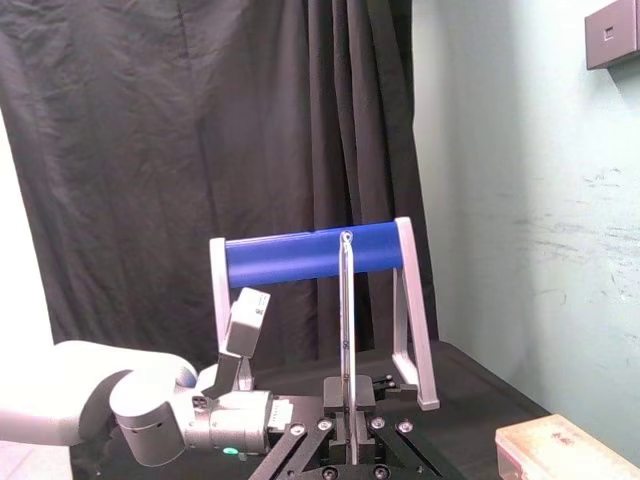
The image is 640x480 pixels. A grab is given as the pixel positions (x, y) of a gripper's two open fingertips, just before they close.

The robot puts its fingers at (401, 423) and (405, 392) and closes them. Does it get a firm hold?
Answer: Yes

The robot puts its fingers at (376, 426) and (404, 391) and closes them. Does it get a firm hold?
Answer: Yes

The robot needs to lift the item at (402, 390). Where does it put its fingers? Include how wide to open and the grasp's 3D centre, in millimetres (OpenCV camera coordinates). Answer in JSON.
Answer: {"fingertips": [[372, 404], [426, 407]], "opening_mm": 58, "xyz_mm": [80, 170, 419]}

